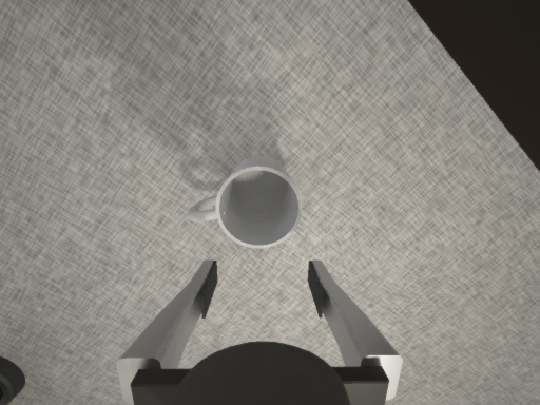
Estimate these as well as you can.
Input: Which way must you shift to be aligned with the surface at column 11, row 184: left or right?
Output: left
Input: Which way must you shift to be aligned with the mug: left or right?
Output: left
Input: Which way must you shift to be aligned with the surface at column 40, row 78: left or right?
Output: left
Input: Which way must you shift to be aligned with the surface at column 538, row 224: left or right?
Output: right
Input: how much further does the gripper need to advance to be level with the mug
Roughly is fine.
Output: approx. 122 mm
